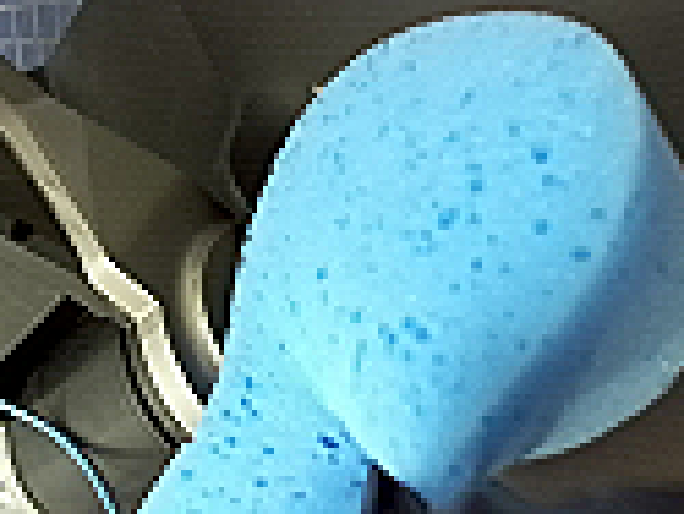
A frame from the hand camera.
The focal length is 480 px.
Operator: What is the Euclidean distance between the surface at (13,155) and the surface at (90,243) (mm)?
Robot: 57 mm
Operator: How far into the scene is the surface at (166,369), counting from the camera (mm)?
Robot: 175 mm
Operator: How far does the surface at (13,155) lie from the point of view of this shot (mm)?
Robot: 193 mm
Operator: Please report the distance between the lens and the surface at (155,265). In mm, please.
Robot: 186 mm
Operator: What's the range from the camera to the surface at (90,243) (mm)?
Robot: 178 mm
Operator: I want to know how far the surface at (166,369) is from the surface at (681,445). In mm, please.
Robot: 193 mm
